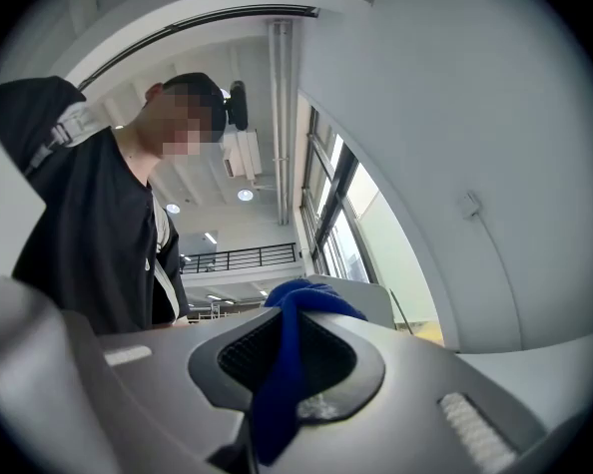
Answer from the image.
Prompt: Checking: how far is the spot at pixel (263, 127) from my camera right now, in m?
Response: It's about 3.358 m away.

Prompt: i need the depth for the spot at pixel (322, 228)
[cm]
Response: Roughly 294.7 cm from the viewpoint.

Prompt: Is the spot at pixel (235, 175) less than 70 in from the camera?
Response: Nope

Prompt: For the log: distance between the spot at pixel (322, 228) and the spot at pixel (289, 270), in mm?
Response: About 2934 mm, straight-line.

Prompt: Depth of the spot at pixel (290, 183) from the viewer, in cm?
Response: Around 452.8 cm.

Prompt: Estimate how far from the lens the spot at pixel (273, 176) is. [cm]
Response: Around 492.1 cm.

